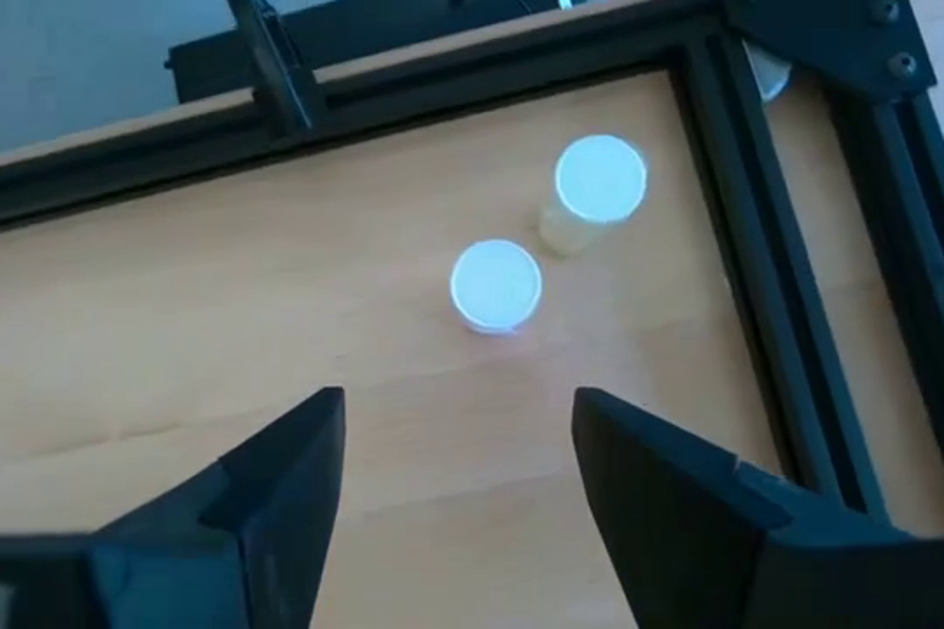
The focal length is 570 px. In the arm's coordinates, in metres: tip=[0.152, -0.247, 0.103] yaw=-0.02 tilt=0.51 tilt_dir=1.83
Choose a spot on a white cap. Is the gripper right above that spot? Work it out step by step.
White cap: at (495, 276)
Spot straight below the gripper: (487, 396)
Offset right in the image ≈ 0.004 m
Offset up in the image ≈ 0.036 m
Image right, in the arm's axes = (cos(yaw), sin(yaw)) = (cos(-0.02), sin(-0.02)) = (1.000, -0.020)
Image up, in the arm's axes = (-sin(yaw), cos(yaw)) = (0.020, 1.000)
Move = offset right × image right + offset up × image up = 0.004 × (1.000, -0.020) + 0.036 × (0.020, 1.000) = (0.005, 0.036) m
Target = tip + move = (0.152, -0.247) + (0.005, 0.036) = (0.157, -0.211) m
Distance to move = √(0.005² + 0.036²) = 0.036 m
Lined up (within 0.02 m)? 0.036 ≥ 0.02, so no
